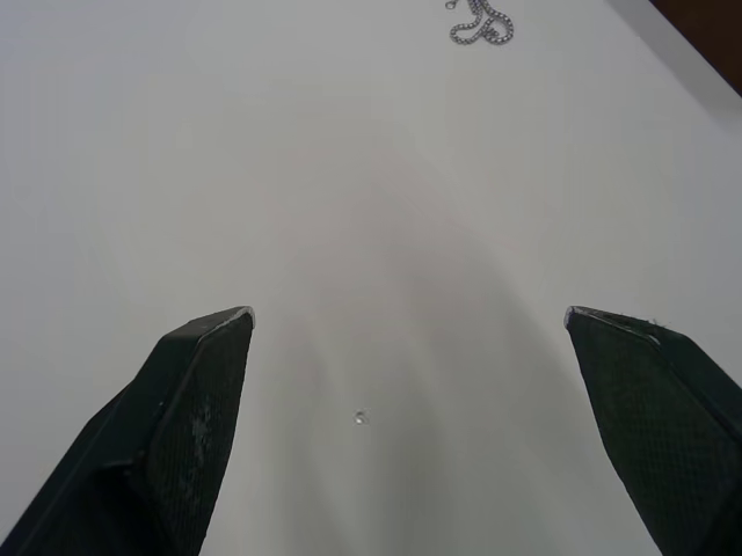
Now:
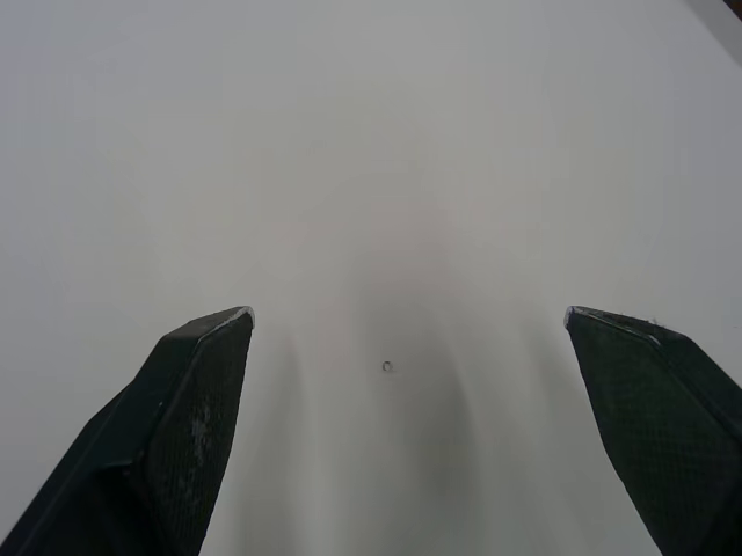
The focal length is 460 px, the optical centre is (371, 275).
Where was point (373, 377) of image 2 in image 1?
[350, 429]
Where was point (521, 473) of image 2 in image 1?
[491, 499]
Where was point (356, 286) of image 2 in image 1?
[322, 344]
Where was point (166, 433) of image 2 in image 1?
on the gripper
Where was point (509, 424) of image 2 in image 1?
[476, 454]
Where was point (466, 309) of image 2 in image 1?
[426, 350]
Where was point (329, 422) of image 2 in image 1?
[316, 479]
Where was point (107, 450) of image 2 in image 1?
on the gripper
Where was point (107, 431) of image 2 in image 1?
on the gripper
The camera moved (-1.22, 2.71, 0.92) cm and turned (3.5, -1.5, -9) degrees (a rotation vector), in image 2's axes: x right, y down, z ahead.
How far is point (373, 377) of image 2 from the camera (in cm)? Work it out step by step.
Match in image 1: (350, 429)
Lens distortion: small
Corrected for the turn = (350, 429) rotated by (-3.5, 1.5, 9) degrees = (335, 456)
Shift in y = 456 - 377 = 79 px
Pixels from centre = 456 - 275 = 181 px
Depth = (focal length × move down - pixels from centre × move ahead) / shift = (460 × 2.71 - 181 × 0.92) / 79 = (1246.6 - 166.52) / 79 = 1080.08 / 79 = 13.7 cm
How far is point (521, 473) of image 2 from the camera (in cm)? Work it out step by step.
Match in image 1: (491, 499)
Lens distortion: small
Corrected for the turn = (491, 499) rotated by (-3.5, 1.5, 9) degrees = (468, 554)
Shift in y = 554 - 473 = 81 px
Pixels from centre = 554 - 275 = 279 px
Depth = (focal length × move down - pixels from centre × move ahead) / shift = (460 × 2.71 - 279 × 0.92) / 81 = (1246.6 - 256.68) / 81 = 989.92 / 81 = 12.2 cm
